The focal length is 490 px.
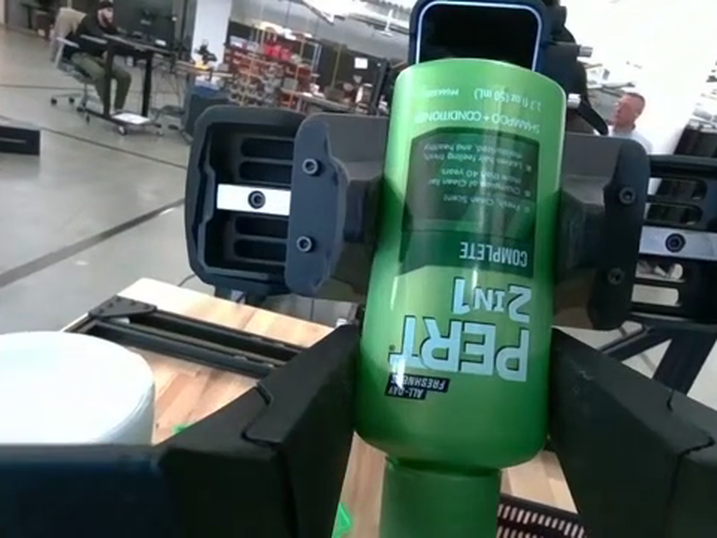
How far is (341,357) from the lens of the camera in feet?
0.287

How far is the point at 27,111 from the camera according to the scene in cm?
509.1

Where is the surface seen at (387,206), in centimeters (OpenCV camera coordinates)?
(0.6, -1.3, 9.9)

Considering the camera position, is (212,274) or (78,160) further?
(78,160)

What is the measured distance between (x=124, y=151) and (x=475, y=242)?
19.048ft

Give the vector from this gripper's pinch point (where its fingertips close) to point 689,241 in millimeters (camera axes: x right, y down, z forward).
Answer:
(92, -30, 46)

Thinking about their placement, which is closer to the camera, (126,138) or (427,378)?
(427,378)

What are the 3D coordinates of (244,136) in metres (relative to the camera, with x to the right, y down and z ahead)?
(-0.039, -0.046, 0.172)

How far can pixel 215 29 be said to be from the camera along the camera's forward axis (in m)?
4.884

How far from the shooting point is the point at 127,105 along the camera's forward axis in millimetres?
5473

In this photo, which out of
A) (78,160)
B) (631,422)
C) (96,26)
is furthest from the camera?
(96,26)

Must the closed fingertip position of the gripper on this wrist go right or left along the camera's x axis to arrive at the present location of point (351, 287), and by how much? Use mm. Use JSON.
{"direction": "left", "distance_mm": 22}

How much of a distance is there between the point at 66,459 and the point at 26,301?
2.794 meters

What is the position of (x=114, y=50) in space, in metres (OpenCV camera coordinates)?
(-2.507, -2.261, 5.235)

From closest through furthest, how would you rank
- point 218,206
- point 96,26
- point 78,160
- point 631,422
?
point 631,422 < point 218,206 < point 78,160 < point 96,26

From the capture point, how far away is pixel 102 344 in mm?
282

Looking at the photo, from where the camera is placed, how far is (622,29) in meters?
3.972

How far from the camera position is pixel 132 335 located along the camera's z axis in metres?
0.656

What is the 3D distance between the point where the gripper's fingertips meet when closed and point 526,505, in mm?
444

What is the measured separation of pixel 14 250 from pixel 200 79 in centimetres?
285.5

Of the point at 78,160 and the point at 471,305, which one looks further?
the point at 78,160

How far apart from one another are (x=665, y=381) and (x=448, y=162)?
2.110 feet

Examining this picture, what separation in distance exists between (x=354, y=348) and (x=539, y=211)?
0.046 meters

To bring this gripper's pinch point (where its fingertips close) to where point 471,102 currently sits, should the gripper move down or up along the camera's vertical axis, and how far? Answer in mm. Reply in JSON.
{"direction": "up", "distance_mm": 53}

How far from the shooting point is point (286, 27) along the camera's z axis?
474.3 cm

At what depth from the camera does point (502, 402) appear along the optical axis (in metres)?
0.084
